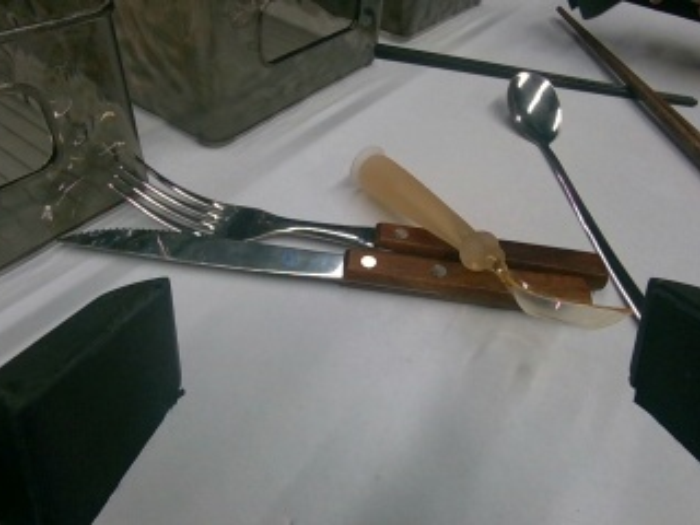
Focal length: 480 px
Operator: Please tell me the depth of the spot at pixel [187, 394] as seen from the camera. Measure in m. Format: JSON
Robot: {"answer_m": 0.150}
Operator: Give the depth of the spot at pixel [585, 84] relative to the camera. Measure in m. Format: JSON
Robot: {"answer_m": 0.336}
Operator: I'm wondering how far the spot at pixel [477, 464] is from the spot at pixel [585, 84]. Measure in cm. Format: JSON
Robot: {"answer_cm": 29.9}
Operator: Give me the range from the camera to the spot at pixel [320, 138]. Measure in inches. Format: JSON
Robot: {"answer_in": 9.9}
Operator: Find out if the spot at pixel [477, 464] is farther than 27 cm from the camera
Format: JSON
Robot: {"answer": false}
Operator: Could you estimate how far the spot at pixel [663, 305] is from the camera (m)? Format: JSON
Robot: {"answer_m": 0.077}
